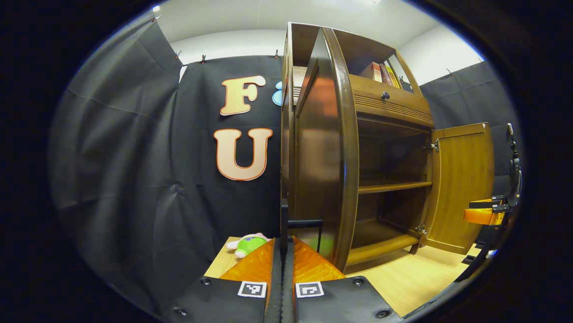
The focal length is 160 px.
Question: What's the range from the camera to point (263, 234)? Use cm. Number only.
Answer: 89.4

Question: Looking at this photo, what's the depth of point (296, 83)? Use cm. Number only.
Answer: 38.4

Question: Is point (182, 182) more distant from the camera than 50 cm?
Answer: yes

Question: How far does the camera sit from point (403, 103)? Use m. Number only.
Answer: 0.420

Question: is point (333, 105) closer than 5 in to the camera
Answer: no

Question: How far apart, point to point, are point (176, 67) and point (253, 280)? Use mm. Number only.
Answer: 1313

